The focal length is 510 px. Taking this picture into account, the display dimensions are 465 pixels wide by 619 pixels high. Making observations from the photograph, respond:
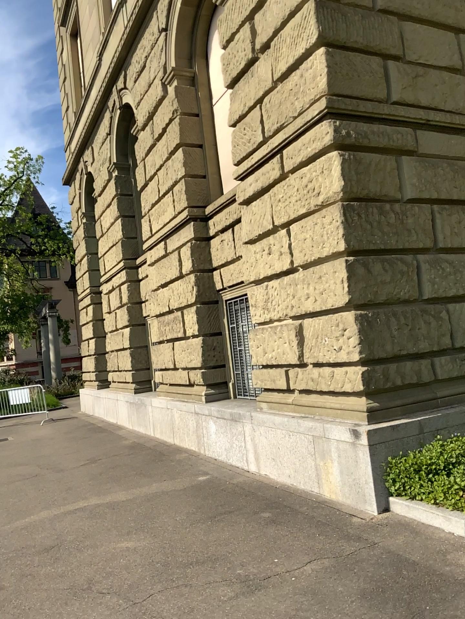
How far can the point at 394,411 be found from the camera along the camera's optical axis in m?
4.67

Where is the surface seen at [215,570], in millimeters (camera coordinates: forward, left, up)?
(3600, 111, -1880)

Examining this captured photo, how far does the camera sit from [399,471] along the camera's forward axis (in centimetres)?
434

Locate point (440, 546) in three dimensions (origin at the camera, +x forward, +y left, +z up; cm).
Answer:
(361, -147, -171)

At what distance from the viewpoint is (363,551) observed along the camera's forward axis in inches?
143

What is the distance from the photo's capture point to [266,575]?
344 cm

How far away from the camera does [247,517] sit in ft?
14.8

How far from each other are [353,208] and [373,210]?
22 cm

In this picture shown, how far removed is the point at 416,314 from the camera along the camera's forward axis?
16.0ft

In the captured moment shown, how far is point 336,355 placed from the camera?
15.6 feet

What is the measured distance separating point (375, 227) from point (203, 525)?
3.12 meters

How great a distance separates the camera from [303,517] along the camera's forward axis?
4.40 m

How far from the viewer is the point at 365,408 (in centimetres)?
468

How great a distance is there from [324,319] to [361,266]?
23.7 inches

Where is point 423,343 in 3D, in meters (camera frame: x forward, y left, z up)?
(4.82, -1.80, -0.38)
